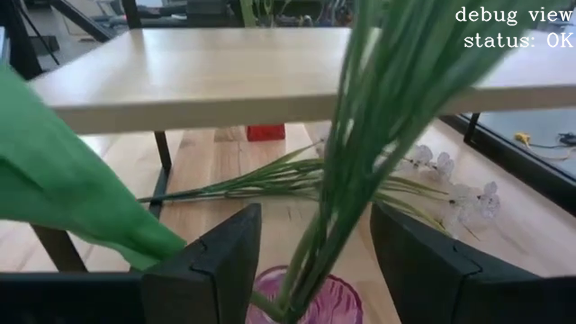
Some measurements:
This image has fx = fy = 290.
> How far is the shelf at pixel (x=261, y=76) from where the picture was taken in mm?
Around 135 mm.
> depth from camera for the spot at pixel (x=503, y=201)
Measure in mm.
Around 294 mm.
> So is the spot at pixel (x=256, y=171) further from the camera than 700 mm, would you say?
No.
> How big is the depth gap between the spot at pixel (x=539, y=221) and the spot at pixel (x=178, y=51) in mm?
Around 91 mm.
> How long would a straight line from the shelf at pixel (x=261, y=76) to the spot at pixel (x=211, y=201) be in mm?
Around 181 mm.
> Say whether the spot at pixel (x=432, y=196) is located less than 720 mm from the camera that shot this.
Yes.
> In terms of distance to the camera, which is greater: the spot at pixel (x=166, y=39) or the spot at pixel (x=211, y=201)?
The spot at pixel (x=211, y=201).
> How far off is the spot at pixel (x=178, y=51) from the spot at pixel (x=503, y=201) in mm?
Around 326 mm.
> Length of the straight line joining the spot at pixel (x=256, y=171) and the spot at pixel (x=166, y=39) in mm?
Around 146 mm.
